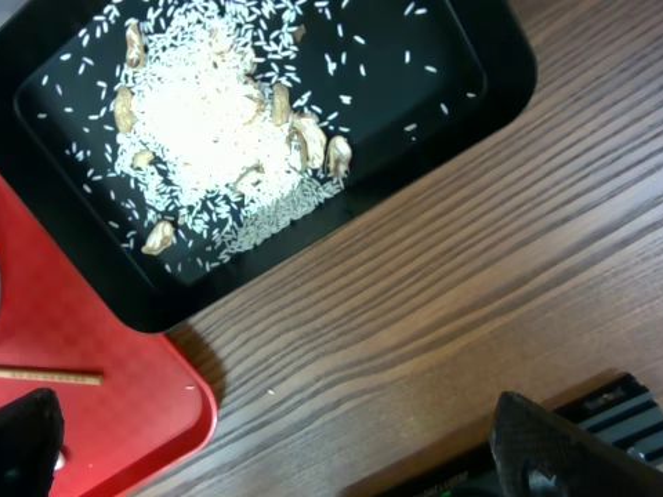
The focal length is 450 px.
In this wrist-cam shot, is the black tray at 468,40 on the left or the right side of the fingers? Right
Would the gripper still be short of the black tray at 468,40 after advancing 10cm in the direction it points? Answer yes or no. Yes
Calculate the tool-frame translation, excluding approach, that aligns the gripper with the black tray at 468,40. 10.5cm right / 7.3cm up
